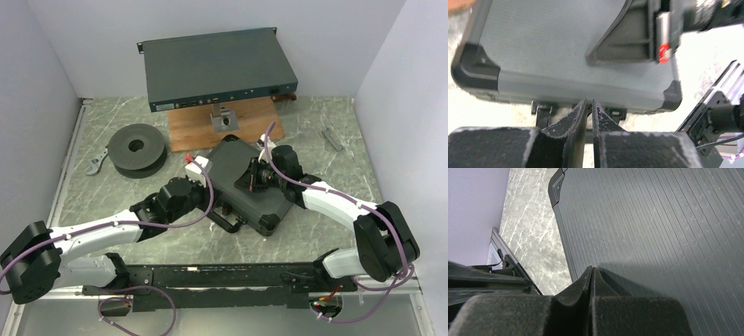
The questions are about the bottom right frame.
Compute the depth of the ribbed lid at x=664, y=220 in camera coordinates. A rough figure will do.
About 11 centimetres.
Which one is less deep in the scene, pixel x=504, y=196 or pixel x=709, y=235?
Pixel x=709, y=235.
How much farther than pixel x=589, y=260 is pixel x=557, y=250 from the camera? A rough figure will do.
About 21 centimetres.
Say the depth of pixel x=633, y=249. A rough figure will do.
About 12 centimetres.
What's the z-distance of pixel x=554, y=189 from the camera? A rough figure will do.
About 19 centimetres.
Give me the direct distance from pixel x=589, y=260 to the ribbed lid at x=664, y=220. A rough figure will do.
About 8 centimetres.
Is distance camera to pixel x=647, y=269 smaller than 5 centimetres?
No.
